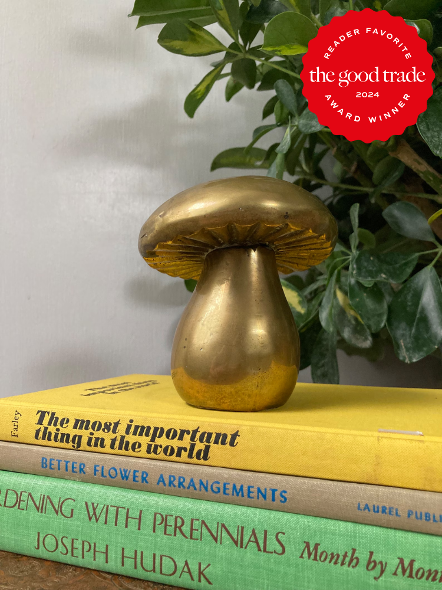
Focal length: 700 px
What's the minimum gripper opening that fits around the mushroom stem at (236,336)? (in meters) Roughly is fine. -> 0.05 meters
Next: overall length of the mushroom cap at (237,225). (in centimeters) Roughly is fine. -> 8 centimeters
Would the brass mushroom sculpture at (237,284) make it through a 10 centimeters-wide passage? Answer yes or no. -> yes
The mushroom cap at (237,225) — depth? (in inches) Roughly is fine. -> 12 inches
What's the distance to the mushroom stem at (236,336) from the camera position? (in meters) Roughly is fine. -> 0.30 meters
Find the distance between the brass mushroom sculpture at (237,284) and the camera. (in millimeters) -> 311 millimeters
